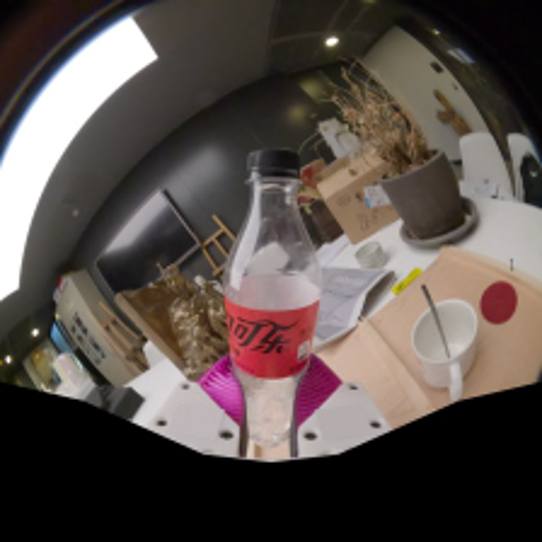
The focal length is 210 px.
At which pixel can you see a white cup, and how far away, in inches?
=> (444, 342), 7 inches
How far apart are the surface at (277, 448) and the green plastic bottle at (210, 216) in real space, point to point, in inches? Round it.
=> The camera can't see the green plastic bottle from here.
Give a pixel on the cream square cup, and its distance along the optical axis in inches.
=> This photo doesn't show any cream square cup.
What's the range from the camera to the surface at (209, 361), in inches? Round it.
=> 19 inches
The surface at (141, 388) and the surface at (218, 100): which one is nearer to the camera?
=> the surface at (141, 388)
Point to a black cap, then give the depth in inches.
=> (277, 165), 3 inches
